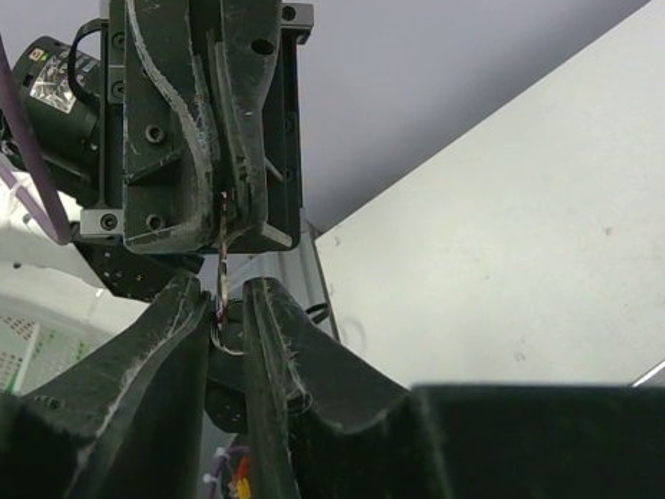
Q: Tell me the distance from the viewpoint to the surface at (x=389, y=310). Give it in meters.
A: 0.603 m
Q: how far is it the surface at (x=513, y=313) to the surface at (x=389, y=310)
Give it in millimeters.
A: 123 mm
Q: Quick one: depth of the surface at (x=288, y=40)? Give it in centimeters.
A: 23.2 cm
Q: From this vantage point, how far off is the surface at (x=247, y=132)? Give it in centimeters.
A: 15.9 cm
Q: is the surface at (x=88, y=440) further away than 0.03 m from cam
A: yes
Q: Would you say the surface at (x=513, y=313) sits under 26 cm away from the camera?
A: no
